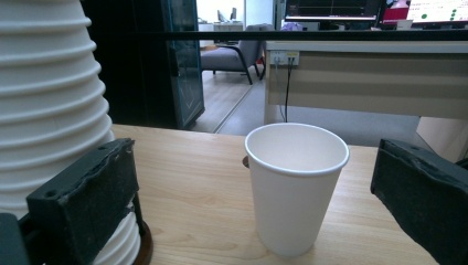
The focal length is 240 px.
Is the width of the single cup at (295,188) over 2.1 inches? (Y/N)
Y

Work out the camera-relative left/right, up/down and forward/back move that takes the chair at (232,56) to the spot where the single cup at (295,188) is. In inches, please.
right 2.3, down 41.3 and back 118.7

